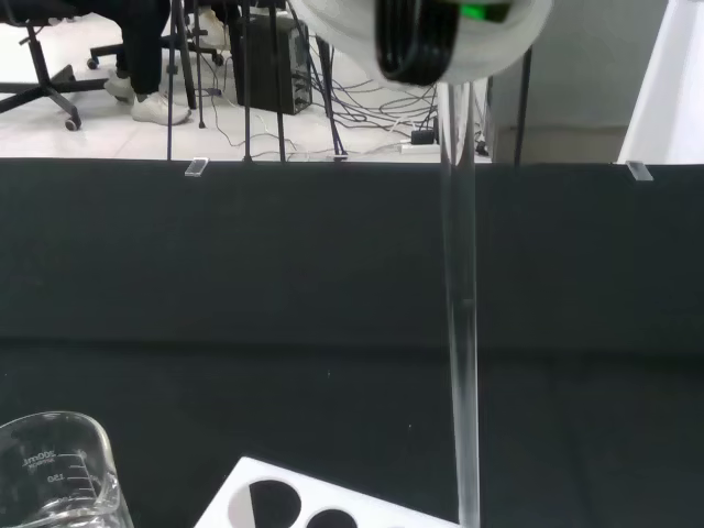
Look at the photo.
<question>Give the range difference of the spot at 33,124 relative to the spot at 430,261.</question>
<answer>roughly 230.7 cm</answer>
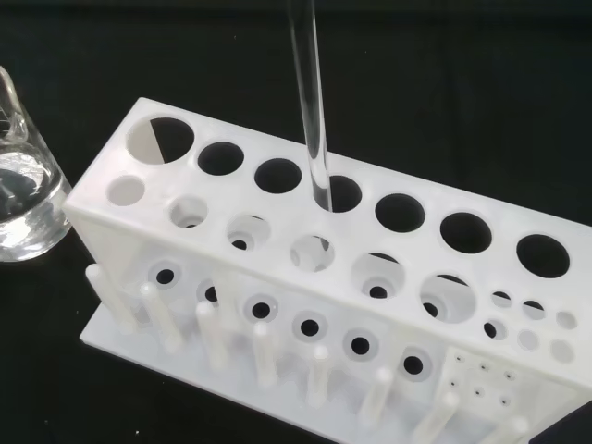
<question>Give the range difference of the spot at 416,105 relative to the white test tube rack @ 388,305.</question>
<answer>roughly 17.7 cm</answer>
